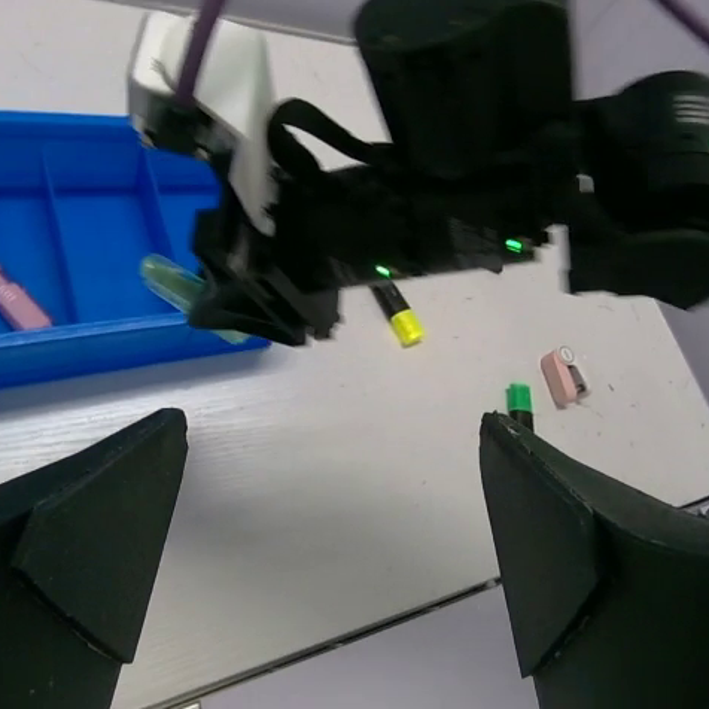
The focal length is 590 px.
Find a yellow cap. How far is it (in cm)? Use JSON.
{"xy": [407, 325], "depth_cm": 61.3}
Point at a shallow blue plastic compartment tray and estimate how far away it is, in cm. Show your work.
Location: (55, 195)
Edges: (75, 116), (75, 374)
Size in the image = 374 - 116 = 258 px
Physical size ≈ 20.7 cm
Distance from the camera = focal length × physical size / size in the image = 590 × 20.7 / 258 = 47.3 cm
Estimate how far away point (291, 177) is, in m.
0.258
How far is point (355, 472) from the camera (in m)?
0.534
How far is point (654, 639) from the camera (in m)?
0.063
